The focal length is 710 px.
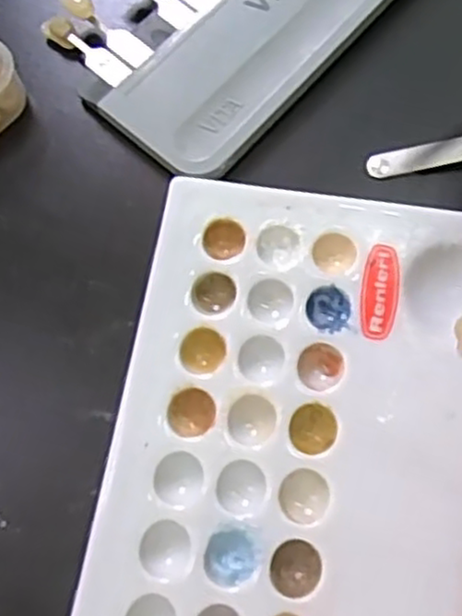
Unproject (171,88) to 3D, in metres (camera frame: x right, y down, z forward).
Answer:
(-0.016, -0.059, 0.191)

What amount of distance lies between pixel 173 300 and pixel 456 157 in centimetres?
8.3

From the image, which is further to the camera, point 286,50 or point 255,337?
point 286,50

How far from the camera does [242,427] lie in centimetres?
16.3

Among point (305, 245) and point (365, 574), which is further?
point (305, 245)

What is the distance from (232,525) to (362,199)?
0.080 meters

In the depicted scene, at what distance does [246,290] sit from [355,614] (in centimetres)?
7.1

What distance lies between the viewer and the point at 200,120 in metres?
0.188

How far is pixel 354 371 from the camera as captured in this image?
162 millimetres

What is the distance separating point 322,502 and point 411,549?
2.0 cm

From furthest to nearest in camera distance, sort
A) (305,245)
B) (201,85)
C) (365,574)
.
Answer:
1. (201,85)
2. (305,245)
3. (365,574)

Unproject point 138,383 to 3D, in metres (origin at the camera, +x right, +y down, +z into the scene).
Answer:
(-0.020, 0.016, 0.164)

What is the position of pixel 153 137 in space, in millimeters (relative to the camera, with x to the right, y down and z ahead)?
(-20, -45, 187)

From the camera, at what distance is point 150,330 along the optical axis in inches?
6.59

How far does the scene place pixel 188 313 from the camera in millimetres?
169

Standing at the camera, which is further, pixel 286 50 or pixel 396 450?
pixel 286 50

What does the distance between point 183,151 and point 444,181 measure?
0.070m

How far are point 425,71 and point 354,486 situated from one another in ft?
0.381

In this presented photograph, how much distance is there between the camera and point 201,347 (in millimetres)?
167

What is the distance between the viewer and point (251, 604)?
0.151 m

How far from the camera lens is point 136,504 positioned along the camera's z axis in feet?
0.518

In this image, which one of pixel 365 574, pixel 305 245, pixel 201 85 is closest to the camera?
pixel 365 574

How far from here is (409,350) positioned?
162 millimetres
